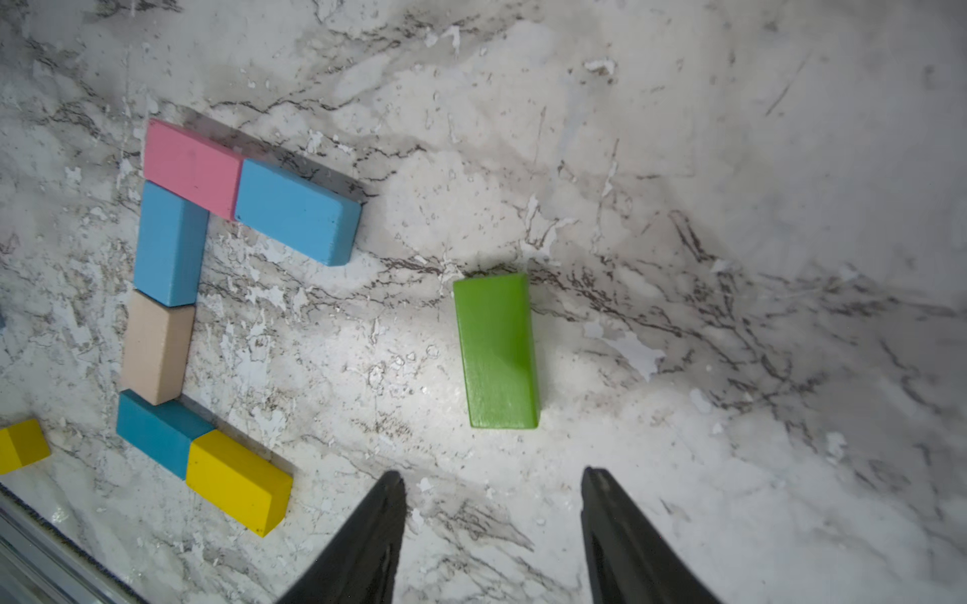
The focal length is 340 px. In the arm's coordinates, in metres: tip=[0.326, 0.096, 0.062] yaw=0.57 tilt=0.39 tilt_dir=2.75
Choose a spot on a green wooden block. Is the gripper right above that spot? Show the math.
Green wooden block: at (498, 349)
Going straight down, the gripper lands at: (514, 414)
Gap right in the picture ≈ -0.006 m
Gap up in the picture ≈ 0.025 m
Picture right, in the arm's axes = (cos(yaw), sin(yaw)) = (cos(0.57), sin(0.57)) = (0.842, 0.540)
Picture up, in the arm's axes = (-sin(yaw), cos(yaw)) = (-0.540, 0.842)
Move = gap right * picture right + gap up * picture up = -0.006 * (0.842, 0.540) + 0.025 * (-0.540, 0.842) = (-0.019, 0.018) m
New position = tip + move = (0.326, 0.096) + (-0.019, 0.018) = (0.307, 0.114) m
Length of the move = sqrt((-0.019)^2 + 0.018^2) = 0.026 m
Lined up (within 0.02 m)? 0.026 >= 0.02, so no
